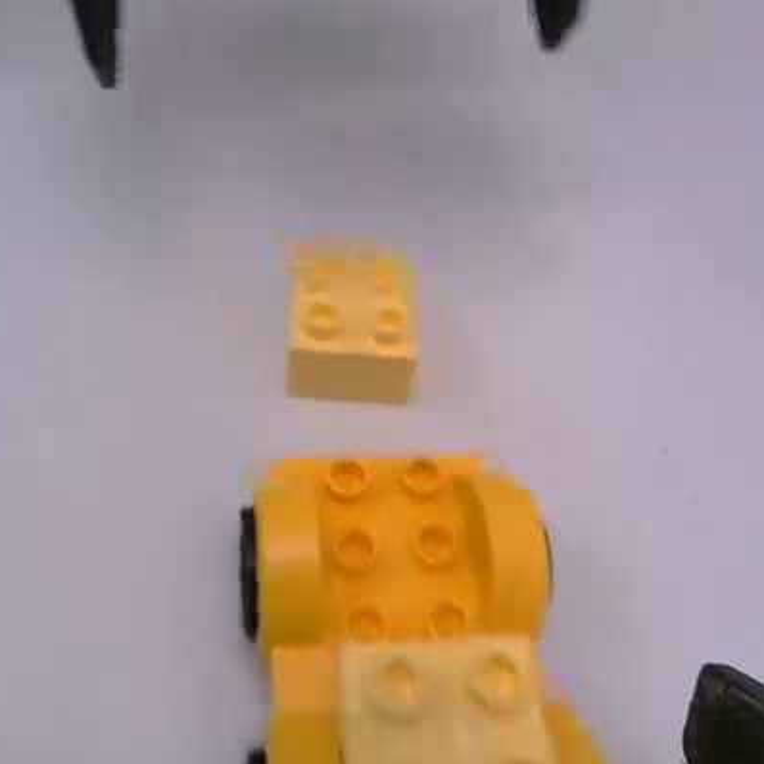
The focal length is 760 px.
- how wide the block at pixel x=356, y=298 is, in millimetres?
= 32
